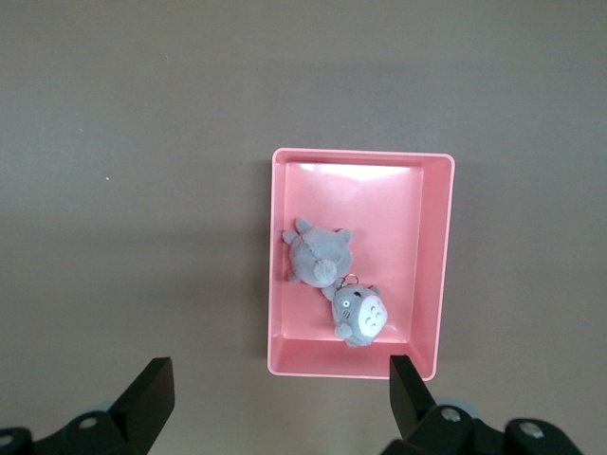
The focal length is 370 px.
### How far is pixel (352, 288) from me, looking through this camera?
56.6cm

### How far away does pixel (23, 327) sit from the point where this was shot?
63.1cm

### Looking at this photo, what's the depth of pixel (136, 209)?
59.7cm

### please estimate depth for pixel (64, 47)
56.3cm

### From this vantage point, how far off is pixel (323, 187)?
58.6cm

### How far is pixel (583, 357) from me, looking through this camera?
61.9cm

